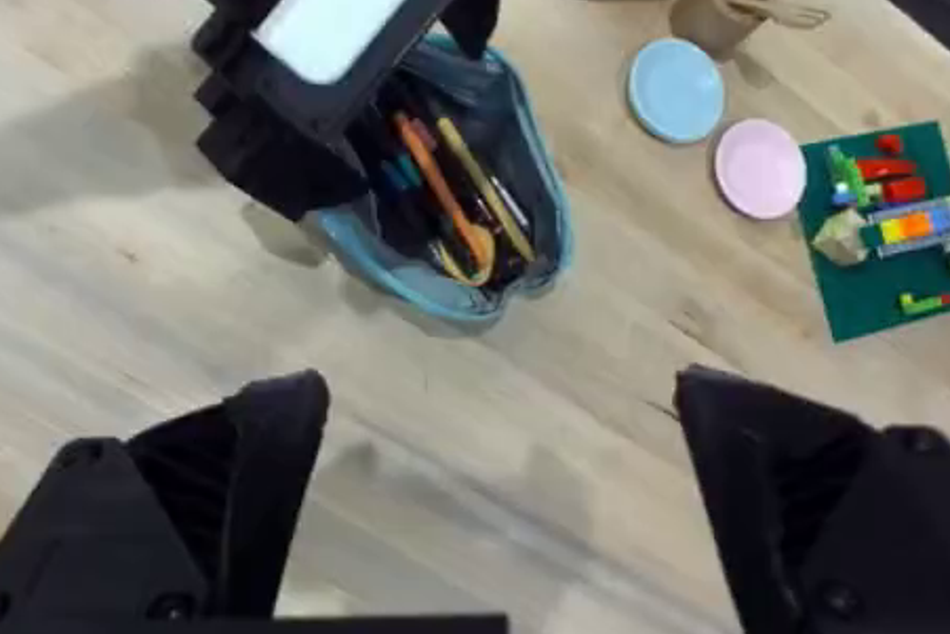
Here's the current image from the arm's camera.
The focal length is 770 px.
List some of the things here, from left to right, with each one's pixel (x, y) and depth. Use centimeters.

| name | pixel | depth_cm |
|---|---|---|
| blue pencil pouch | [496, 121] | 49.5 |
| light blue round lid | [675, 89] | 58.6 |
| pink round lid | [761, 169] | 60.3 |

